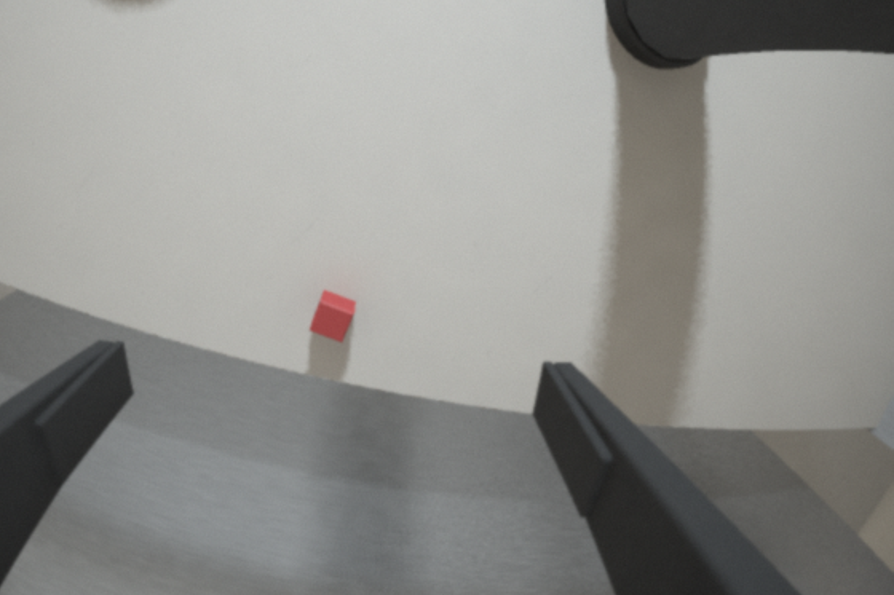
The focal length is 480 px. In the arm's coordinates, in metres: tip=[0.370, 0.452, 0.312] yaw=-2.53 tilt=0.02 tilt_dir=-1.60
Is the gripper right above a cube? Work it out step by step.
Cube: at (332, 316)
Going straight down, the gripper lands at: (356, 212)
Error right in the picture ≈ -0.013 m
Error up in the picture ≈ -0.064 m
Picture right, in the arm's axes = (cos(yaw), sin(yaw)) = (cos(-2.53), sin(-2.53)) = (-0.819, -0.574)
Picture up, in the arm's axes = (-sin(yaw), cos(yaw)) = (0.574, -0.819)
Move = error right × picture right + error up × picture up = -0.013 × (-0.819, -0.574) + (-0.064) × (0.574, -0.819) = (-0.026, 0.060) m
New position = tip + move = (0.370, 0.452) + (-0.026, 0.060) = (0.344, 0.512) m
Length of the move = √((-0.026)² + 0.060²) = 0.065 m
Lined up (within 0.02 m)? 0.065 ≥ 0.02, so no
